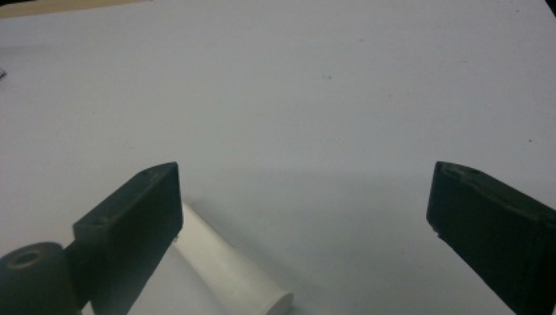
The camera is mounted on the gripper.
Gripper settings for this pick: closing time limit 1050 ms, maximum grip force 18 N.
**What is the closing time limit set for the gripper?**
The closing time limit is 1050 ms.

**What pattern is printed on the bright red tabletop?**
The surface is plain and whitish, not red

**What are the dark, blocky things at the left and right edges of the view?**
Gripper fingers

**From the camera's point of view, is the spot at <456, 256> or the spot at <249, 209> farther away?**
The spot at <249, 209>

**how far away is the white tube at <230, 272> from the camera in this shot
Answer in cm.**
13.3 cm

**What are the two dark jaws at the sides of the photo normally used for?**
Gripping and holding objects

